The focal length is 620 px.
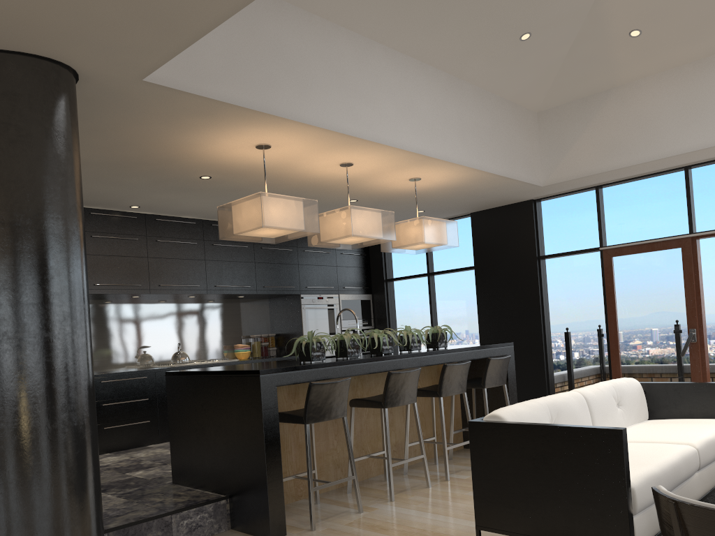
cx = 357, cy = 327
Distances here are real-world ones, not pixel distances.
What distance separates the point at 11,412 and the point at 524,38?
193 inches

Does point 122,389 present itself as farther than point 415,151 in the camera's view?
Yes

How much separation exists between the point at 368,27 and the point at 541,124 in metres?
2.83

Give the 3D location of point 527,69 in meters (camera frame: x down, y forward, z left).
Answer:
(-2.46, 5.88, -1.62)

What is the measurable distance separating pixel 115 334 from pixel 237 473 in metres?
3.73

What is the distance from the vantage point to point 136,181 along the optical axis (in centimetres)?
543

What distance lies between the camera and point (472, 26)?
16.5ft

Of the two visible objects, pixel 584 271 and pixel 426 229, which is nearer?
pixel 426 229

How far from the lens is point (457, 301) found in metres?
8.34

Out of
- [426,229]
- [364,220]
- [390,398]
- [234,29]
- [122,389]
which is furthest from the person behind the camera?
[122,389]

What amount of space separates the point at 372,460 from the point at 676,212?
4096mm

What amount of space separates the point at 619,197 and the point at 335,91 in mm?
3829

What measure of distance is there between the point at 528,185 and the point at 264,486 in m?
4.49

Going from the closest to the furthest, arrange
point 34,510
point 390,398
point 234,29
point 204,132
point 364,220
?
1. point 34,510
2. point 234,29
3. point 204,132
4. point 390,398
5. point 364,220

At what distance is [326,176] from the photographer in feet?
18.7

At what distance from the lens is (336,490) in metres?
4.98

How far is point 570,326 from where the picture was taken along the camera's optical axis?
7.25 meters

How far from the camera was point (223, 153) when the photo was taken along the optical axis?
482 centimetres

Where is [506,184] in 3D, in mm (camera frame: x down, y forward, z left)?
(-1516, 6557, -1586)

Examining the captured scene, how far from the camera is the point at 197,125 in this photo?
418 cm

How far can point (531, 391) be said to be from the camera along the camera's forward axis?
7518 mm

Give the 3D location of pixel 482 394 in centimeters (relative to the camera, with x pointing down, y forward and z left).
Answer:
(68, 620, -126)

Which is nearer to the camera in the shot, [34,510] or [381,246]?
[34,510]
